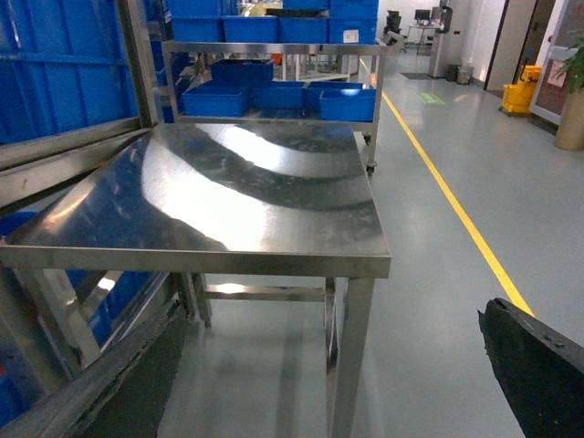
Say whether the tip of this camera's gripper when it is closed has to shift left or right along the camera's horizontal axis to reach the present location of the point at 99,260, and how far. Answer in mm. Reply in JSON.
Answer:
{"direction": "left", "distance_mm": 284}

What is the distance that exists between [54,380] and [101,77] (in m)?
0.691

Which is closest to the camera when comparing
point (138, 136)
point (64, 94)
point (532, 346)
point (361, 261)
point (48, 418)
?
point (48, 418)

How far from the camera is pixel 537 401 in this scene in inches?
3.15

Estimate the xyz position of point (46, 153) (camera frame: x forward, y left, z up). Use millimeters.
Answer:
(661, 456, 133)

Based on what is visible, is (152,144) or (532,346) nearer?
(532,346)

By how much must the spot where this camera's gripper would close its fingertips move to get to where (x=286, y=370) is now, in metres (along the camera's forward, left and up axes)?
(1.159, 0.047, -0.472)

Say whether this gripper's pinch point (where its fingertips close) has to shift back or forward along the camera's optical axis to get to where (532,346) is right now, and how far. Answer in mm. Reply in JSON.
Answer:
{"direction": "back", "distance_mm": 20}

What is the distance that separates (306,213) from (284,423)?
2.627ft

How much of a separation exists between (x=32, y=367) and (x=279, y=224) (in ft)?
1.531

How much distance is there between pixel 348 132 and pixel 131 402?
954 mm

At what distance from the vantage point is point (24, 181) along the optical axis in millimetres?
573

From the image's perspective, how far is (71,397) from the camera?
0.065 meters

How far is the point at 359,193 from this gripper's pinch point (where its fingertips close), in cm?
56.6

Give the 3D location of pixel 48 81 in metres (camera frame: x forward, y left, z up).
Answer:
(0.724, 0.494, 0.289)

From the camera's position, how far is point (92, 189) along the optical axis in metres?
0.661

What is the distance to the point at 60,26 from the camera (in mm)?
750

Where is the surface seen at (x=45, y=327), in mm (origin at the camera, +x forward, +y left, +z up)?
(605, 418, -166)

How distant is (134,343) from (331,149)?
82.4 centimetres

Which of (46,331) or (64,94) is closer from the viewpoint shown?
(46,331)

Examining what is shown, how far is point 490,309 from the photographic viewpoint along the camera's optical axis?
97 millimetres

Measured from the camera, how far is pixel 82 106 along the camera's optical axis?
2.733ft

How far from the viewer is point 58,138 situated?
2.292ft

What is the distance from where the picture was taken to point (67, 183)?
27.04 inches

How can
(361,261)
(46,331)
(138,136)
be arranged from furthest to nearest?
(138,136)
(46,331)
(361,261)

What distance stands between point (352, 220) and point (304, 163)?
0.259 meters
